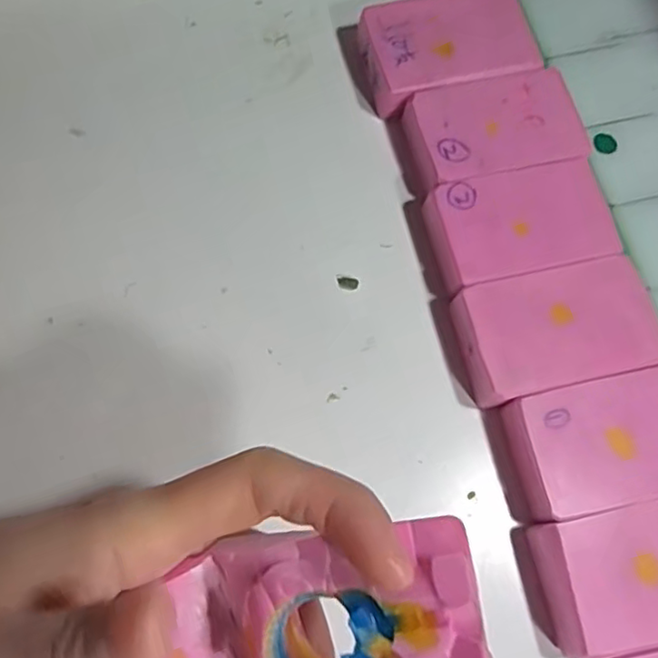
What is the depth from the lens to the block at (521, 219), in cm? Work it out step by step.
Opposite edges: (429, 244), (605, 200)
Actual size parallel to the image plane: about 7.2 cm
Size in pixels = sqrt((605 - 429)^2 + (244 - 200)^2) = 181 px
Focal length: about 620 px
Distance from the camera = focal length * actual size / size in pixels = 620 * 7.2 / 181 = 24.7 cm
